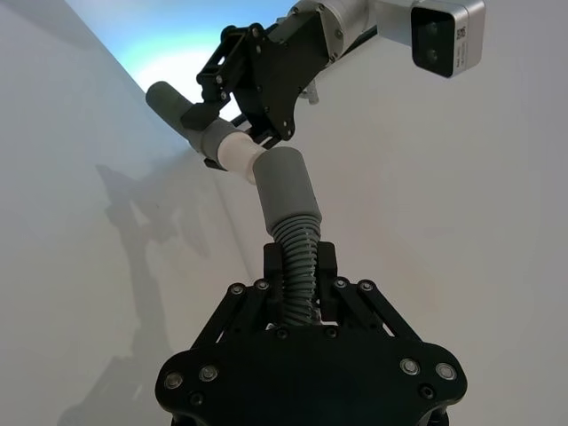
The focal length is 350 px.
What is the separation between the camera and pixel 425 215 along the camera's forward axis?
0.590 meters

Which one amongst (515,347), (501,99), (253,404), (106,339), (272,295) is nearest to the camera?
(253,404)

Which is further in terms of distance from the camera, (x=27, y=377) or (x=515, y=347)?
(x=515, y=347)

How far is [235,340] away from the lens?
11.7 cm

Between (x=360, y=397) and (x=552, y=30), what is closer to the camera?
(x=360, y=397)

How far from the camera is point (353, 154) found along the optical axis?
0.703 meters

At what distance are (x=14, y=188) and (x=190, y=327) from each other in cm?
18.1

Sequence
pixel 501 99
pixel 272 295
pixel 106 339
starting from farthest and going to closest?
pixel 501 99
pixel 106 339
pixel 272 295

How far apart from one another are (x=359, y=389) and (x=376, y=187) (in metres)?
0.575

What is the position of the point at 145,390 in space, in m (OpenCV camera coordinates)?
(-0.094, 0.119, 0.232)

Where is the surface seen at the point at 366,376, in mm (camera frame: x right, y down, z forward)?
(25, 50, 106)

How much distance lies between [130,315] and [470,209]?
1.728 ft

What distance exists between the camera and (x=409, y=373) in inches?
4.21

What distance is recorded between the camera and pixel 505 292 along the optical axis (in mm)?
493

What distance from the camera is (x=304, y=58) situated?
31.0 centimetres

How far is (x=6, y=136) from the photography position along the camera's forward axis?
268 mm

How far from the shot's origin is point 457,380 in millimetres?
106

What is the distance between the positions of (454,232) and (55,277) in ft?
1.770

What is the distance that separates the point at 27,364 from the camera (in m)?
0.178

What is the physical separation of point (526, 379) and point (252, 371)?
0.486m

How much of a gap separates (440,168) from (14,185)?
602mm

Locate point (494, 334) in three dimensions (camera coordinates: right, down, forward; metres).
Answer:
(0.286, 0.166, 0.471)
